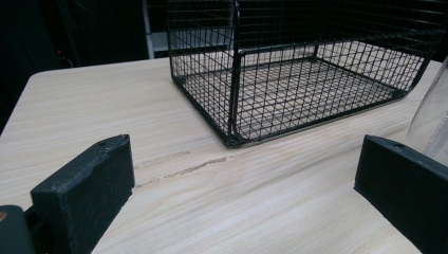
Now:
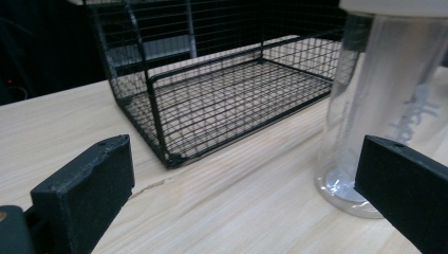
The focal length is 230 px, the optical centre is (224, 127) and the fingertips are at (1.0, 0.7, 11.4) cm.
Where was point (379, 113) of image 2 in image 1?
out of view
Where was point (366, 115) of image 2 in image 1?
out of view
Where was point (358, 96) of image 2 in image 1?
out of view
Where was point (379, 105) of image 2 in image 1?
out of view
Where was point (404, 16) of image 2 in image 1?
out of view
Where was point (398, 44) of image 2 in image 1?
out of view
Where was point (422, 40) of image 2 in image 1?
out of view
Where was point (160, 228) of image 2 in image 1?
[224, 201]
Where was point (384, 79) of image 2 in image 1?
out of view
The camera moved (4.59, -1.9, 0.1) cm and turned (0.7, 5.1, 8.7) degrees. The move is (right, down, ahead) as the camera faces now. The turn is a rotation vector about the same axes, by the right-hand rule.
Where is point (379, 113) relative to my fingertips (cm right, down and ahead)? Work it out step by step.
In image 1: out of view, so can't triangulate
Depth by eye: about 13.5 cm
Right of the camera = (x - centre x) * depth / focal length = (379 - 224) * 13.5 / 230 = 9.1 cm
Down from the camera = (y - centre y) * depth / focal length = (113 - 127) * 13.5 / 230 = -0.8 cm
Offset = (right, down, depth) - fingertips = (9.1, -0.8, 13.5) - (1.0, 0.7, 11.4) = (8.1, -1.5, 2.1) cm
Between the fingers? no
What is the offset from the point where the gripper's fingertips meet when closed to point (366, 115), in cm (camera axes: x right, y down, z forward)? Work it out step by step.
In image 1: out of view, so can't triangulate
Depth by eye: about 14.1 cm
Right of the camera = (x - centre x) * depth / focal length = (366 - 224) * 14.1 / 230 = 8.7 cm
Down from the camera = (y - centre y) * depth / focal length = (115 - 127) * 14.1 / 230 = -0.7 cm
Offset = (right, down, depth) - fingertips = (8.7, -0.7, 14.1) - (1.0, 0.7, 11.4) = (7.7, -1.4, 2.7) cm
Between the fingers? no
